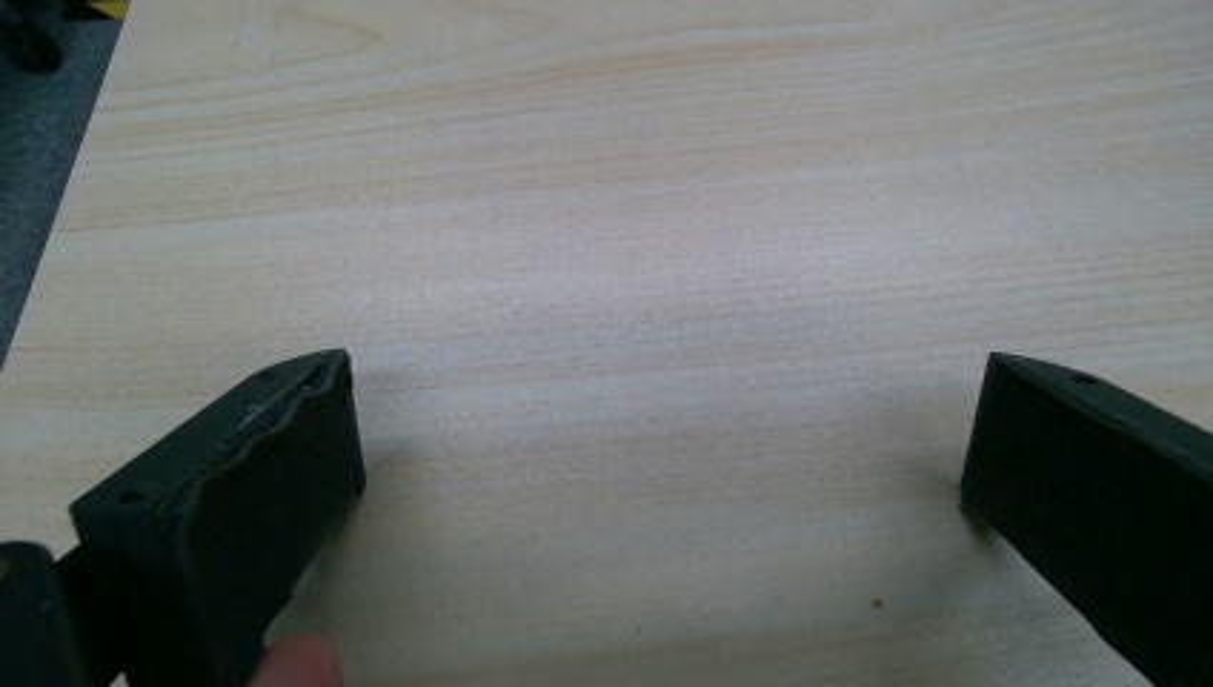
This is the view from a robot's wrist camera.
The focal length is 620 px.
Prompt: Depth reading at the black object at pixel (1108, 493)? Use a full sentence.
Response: Measured from the camera, the black object at pixel (1108, 493) is 70 mm away.

